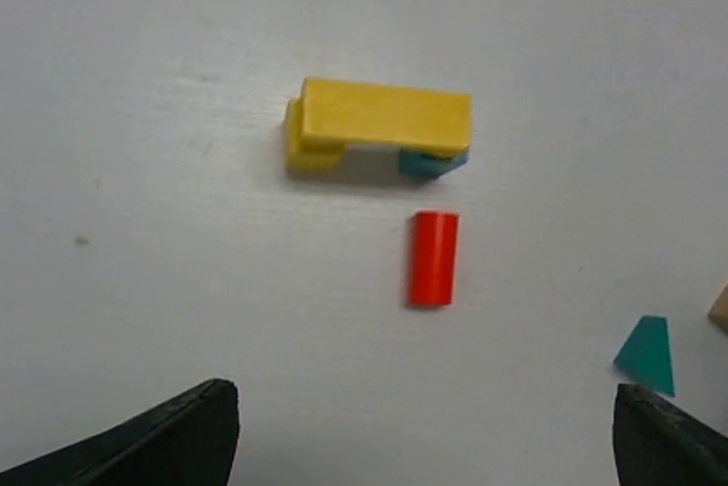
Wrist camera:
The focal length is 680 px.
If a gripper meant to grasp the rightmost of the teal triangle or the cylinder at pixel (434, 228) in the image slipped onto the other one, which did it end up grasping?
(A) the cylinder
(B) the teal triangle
A
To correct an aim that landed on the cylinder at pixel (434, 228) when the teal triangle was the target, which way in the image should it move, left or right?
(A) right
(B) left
A
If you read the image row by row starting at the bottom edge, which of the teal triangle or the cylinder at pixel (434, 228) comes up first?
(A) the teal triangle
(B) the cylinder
A
